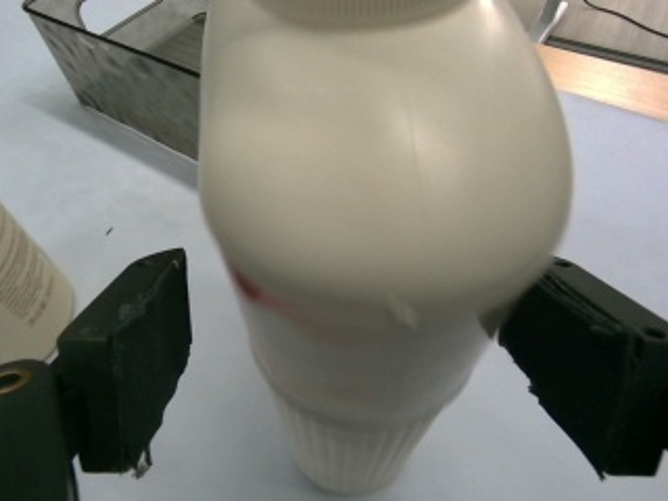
In the real scene, the point at (251,370) and the point at (631,209) are separated by 23.8 centimetres, point to point.
Looking at the point at (499,424) and the point at (78,117), the camera sits closer to the point at (499,424).
From the camera, the point at (631,209) is more distant than the point at (251,370) by 5.7 centimetres.
The range from the camera to the point at (608,97) is 37.1 centimetres.
Seen from the camera, the point at (276,414) lies at a depth of 20.9 centimetres.
The point at (493,353) sits 22.7 centimetres from the camera.
The Euclidean distance from the point at (493,353) to the point at (78,117) measures 33.1 centimetres.
